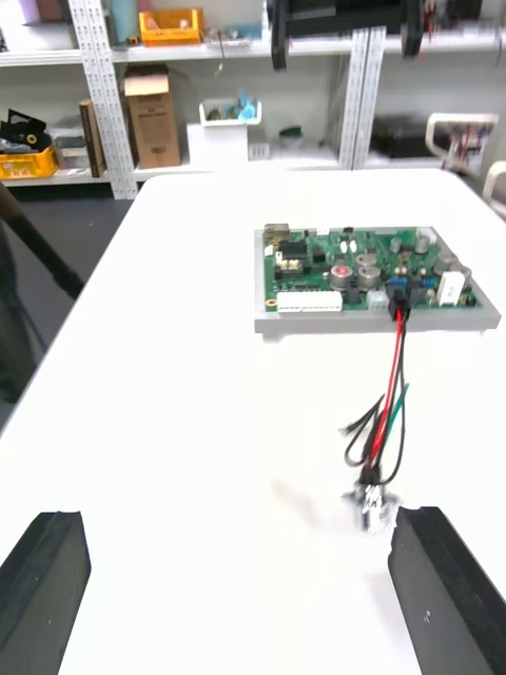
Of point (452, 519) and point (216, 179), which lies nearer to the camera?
Point (452, 519).
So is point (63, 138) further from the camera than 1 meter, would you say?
Yes.
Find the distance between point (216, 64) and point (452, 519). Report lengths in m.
2.74 meters.
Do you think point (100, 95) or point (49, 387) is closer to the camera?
Point (49, 387).
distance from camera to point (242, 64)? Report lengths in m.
2.43 meters.
